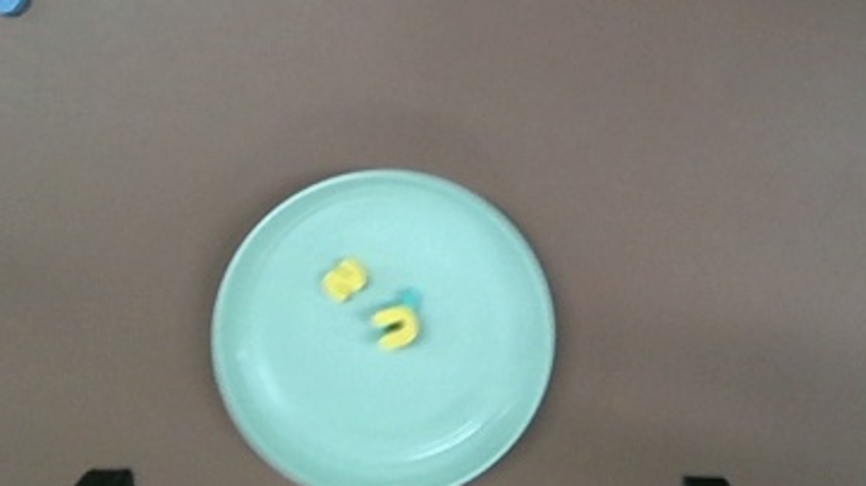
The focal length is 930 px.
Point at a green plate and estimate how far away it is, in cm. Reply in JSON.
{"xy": [436, 424], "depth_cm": 56.5}
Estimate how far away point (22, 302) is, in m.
0.565
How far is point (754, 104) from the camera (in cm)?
56.5
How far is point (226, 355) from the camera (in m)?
0.545
